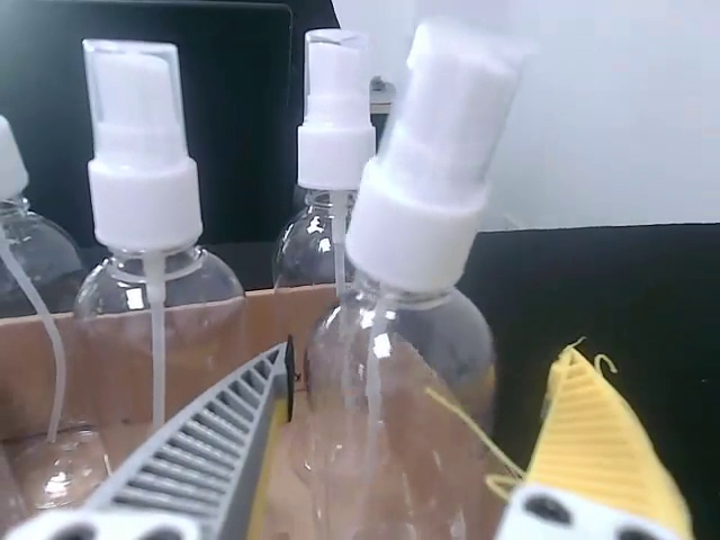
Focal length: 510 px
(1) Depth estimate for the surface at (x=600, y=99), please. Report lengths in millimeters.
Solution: 1137 mm
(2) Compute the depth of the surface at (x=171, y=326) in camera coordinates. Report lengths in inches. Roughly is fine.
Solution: 5 in
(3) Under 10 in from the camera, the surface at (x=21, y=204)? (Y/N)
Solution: Y
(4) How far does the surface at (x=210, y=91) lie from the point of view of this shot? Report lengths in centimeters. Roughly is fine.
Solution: 54 cm
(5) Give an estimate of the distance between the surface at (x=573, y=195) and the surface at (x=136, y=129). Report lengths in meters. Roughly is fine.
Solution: 1.30 m
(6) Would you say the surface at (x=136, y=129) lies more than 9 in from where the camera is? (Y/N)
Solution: N
